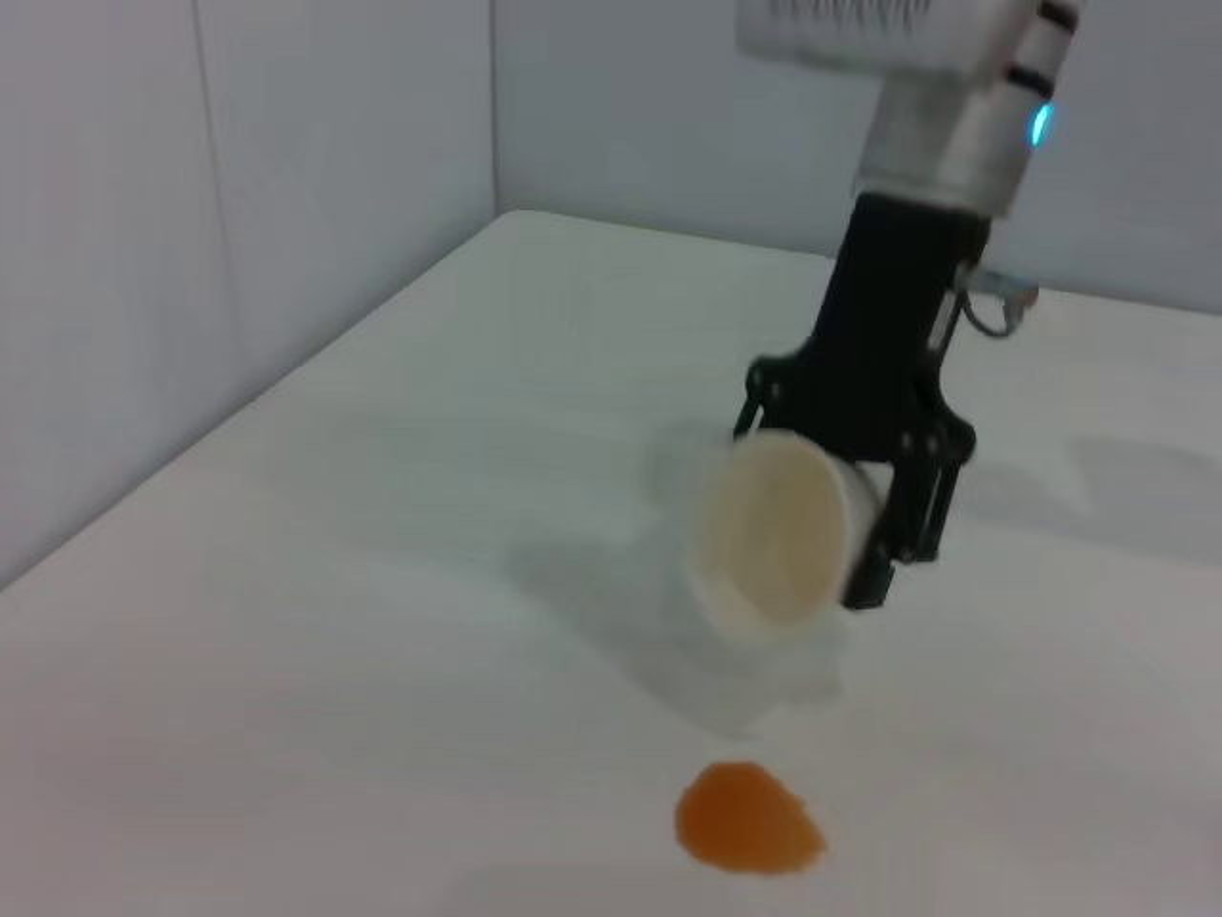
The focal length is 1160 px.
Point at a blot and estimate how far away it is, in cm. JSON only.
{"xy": [739, 822], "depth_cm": 41.3}
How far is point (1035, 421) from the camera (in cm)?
70.1
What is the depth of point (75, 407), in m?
0.52
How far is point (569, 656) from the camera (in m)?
0.48
